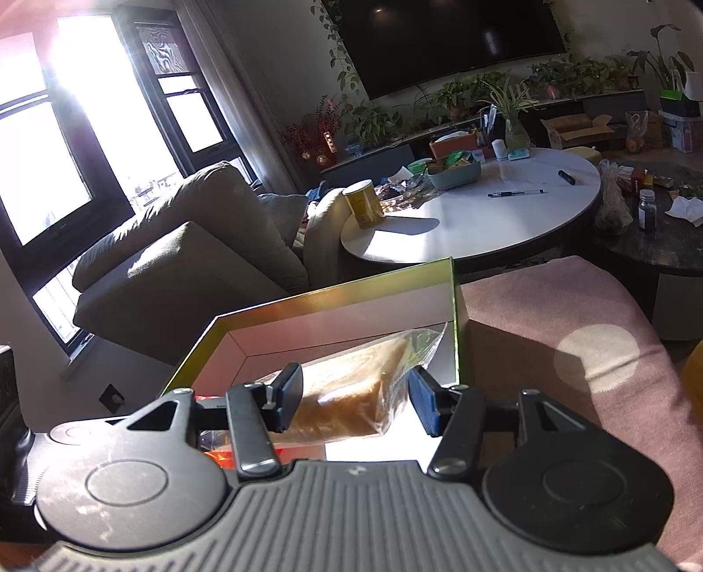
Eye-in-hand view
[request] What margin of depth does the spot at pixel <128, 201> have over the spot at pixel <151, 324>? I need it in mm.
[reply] The spot at pixel <128, 201> sits 587 mm further back.
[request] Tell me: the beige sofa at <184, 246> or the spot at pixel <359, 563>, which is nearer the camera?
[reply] The spot at pixel <359, 563> is closest.
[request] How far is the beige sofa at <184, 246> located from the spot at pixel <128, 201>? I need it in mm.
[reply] About 1148 mm, straight-line.
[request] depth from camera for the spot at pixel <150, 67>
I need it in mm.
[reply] Depth: 1362 mm.
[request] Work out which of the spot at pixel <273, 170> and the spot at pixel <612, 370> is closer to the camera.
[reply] Going with the spot at pixel <612, 370>.
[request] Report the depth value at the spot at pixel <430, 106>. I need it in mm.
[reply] 2040 mm, roughly.
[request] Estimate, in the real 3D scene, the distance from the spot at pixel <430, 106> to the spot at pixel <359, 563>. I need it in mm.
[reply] My estimate is 2490 mm.
